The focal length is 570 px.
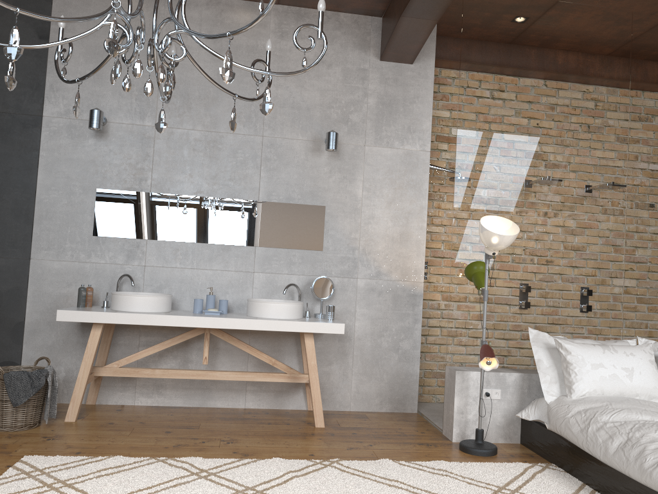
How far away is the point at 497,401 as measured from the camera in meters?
4.04

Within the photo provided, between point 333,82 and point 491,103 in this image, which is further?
point 333,82

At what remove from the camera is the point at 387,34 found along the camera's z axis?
4.69 m

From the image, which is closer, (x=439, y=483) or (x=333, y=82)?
(x=439, y=483)

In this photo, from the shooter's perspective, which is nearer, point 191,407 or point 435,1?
point 435,1

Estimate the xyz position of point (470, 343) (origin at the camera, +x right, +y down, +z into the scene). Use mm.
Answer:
(1051, 721, 4247)

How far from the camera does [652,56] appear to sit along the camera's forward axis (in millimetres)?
4563

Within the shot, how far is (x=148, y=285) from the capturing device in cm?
456

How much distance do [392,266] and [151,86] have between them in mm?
2829

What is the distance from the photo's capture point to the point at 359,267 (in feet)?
15.7

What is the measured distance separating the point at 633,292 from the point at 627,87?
1621 mm

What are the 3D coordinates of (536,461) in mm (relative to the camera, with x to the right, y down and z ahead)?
(1329, 1375, 3655)

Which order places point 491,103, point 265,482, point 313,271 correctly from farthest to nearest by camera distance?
point 313,271 → point 491,103 → point 265,482

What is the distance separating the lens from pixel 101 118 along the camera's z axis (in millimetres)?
4371

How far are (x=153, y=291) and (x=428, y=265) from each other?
2467 mm

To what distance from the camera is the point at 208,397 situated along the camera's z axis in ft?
15.0

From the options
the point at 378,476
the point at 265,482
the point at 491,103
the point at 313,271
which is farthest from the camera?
the point at 313,271

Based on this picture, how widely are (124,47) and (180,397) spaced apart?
3.04 m

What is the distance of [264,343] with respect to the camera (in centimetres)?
466

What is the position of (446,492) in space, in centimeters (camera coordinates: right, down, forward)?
(62, 129, 299)

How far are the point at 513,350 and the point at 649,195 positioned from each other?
1.67 m

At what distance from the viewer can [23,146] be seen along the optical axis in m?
4.17

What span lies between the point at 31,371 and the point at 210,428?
130 cm
